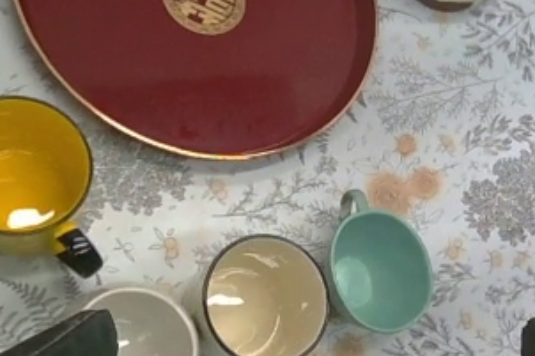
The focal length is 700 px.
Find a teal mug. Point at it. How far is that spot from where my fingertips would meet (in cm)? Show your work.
Where the fingertips would meet: pixel (316, 333), depth: about 14.9 cm
Teal mug: pixel (381, 277), depth: about 57.7 cm
Ahead = object depth - fingertip depth = 57.7 - 14.9 = 42.8 cm
Right of the fingertips: about 5.0 cm
Down from the fingertips: about 0.5 cm
Distance = sqrt(ahead^2 + right^2 + down^2) = sqrt(42.8^2 + 5.0^2 + 0.5^2) = 43.1 cm
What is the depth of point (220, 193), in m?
0.555
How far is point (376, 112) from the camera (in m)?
0.628
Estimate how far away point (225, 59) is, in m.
0.575
